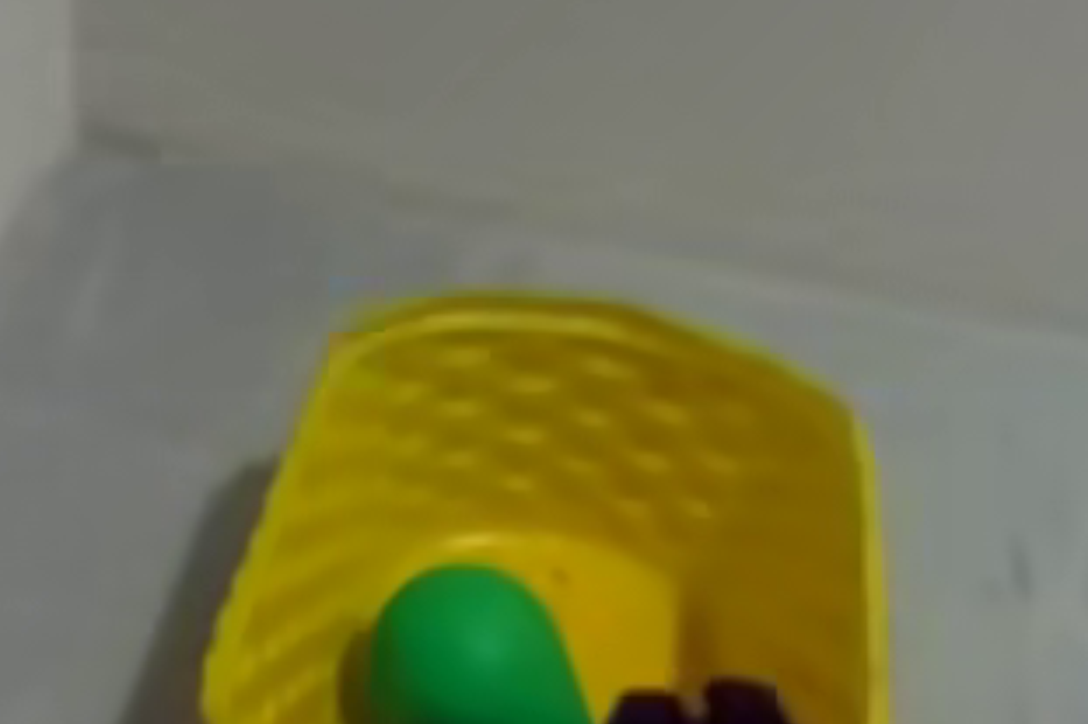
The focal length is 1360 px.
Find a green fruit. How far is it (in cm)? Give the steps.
Pixel: (474, 673)
Endpoints: (383, 719), (555, 633)
Apparent size = sqrt((555 - 383)^2 + (719 - 633)^2) = 192 px
Real size ≈ 6.1 cm
Distance = focal length * real size / apparent size = 1360 * 6.1 / 192 = 43.2 cm
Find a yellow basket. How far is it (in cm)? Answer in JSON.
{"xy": [547, 435], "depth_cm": 49.7}
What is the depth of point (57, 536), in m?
0.492
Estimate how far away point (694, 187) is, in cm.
68.2
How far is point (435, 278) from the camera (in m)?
0.657
